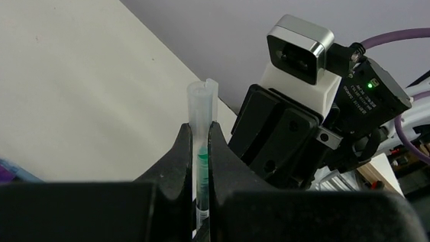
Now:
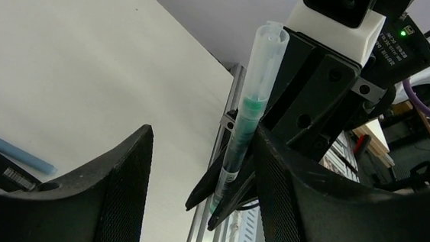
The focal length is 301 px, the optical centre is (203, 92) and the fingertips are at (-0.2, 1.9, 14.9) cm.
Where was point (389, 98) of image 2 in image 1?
[375, 142]
